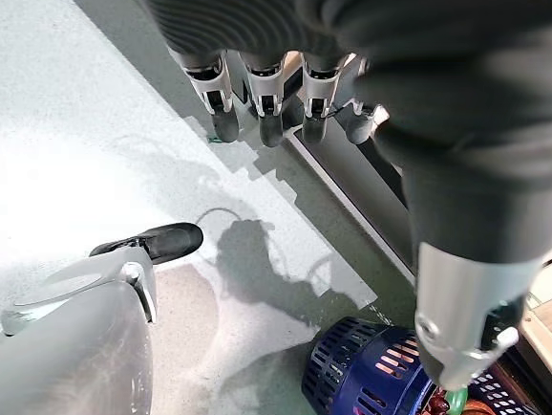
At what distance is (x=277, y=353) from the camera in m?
0.666

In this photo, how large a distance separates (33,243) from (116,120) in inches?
10.45

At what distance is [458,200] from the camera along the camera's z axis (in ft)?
0.184

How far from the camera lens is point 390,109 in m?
0.060

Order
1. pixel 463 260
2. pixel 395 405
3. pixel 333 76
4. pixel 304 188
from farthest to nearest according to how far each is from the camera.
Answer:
1. pixel 304 188
2. pixel 395 405
3. pixel 333 76
4. pixel 463 260

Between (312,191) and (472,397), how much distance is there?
0.543 meters

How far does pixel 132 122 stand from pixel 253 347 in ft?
1.738

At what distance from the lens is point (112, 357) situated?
5.70 inches

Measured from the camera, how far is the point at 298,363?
68.1 centimetres

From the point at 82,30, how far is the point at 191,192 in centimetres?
36.7

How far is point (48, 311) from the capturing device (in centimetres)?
18.8

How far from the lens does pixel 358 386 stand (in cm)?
47.3

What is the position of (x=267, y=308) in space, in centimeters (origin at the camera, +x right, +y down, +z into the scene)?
(-1.8, 22.8, 66.8)

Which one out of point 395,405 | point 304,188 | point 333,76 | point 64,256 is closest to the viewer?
point 333,76

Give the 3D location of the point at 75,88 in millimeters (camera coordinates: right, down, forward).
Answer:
(-377, -224, 594)

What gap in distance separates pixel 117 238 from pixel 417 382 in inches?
22.01

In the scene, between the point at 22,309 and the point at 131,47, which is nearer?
the point at 22,309

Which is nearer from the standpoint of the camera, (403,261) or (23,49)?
(23,49)

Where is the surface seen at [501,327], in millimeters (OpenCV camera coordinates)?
(53, 28, 68)

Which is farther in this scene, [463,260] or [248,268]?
[248,268]

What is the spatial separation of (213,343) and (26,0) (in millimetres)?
746

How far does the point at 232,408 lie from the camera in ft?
2.042

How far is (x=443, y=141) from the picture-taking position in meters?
0.053
